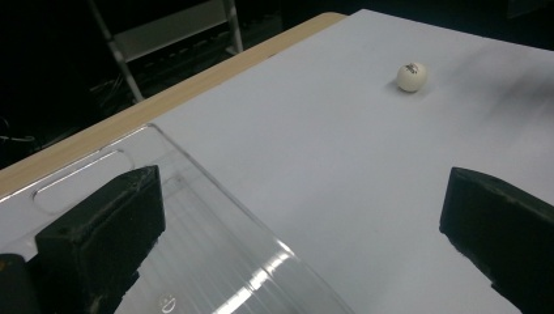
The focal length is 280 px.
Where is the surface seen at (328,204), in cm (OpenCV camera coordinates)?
(5.3, 4.9, 29.4)

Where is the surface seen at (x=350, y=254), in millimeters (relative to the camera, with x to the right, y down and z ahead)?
(66, 88, 255)

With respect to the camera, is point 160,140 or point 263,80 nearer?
point 160,140

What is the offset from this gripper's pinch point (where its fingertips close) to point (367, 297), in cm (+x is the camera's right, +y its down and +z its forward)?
(6.4, 10.7, 11.6)

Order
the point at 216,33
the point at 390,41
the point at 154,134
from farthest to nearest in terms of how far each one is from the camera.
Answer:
the point at 216,33 → the point at 390,41 → the point at 154,134

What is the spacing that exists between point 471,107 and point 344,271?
11.45 inches

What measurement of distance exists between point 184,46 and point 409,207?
212.5 cm

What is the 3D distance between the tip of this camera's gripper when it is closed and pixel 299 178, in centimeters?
20.8

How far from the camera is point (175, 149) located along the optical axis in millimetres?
320

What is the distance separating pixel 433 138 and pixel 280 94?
8.63 inches

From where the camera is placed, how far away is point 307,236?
10.67 inches

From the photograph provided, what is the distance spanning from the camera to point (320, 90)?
1.425 ft

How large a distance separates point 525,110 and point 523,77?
0.264 feet

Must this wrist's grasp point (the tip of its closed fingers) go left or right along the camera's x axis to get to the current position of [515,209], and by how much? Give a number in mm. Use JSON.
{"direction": "right", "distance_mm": 38}

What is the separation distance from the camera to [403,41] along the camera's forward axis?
0.517m

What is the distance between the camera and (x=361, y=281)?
0.238 metres

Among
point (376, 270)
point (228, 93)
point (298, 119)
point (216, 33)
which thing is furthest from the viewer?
point (216, 33)

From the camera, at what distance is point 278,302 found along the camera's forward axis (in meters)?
0.231

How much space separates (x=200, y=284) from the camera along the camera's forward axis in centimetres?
24.5

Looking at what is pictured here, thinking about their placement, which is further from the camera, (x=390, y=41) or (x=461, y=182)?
(x=390, y=41)

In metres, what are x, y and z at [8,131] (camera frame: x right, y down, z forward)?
(-1.155, -0.111, 1.211)

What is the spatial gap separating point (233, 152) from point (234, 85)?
15.5cm

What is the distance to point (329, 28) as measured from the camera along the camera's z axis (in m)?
0.583

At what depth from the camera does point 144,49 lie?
1.599m

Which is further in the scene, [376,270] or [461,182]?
[376,270]

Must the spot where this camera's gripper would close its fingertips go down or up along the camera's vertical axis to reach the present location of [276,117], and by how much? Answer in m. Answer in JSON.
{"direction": "up", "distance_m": 0.064}

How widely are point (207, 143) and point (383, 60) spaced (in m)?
0.325
